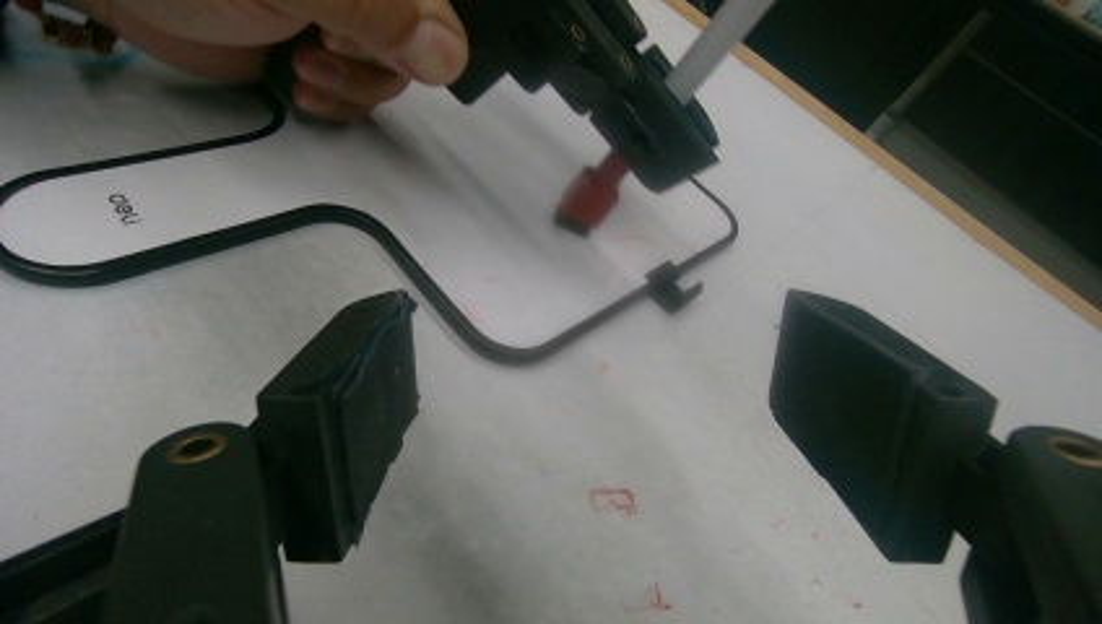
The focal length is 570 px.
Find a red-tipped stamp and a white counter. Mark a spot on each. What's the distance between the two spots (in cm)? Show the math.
Red-tipped stamp: pixel (591, 201), depth ≈ 20.8 cm
White counter: pixel (547, 573), depth ≈ 14.2 cm
Offset across the image ≈ 10.7 cm
Depth offset = 20.8 - 14.2 = 6.6 cm
Straight-line distance = √(offset across the image² + depth offset²) = √(10.7² + 6.6²) = 12.6 cm
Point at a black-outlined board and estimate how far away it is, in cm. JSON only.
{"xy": [430, 279], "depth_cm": 18.3}
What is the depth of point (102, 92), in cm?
18.9
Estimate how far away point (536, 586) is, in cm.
13.9
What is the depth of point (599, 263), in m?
0.22
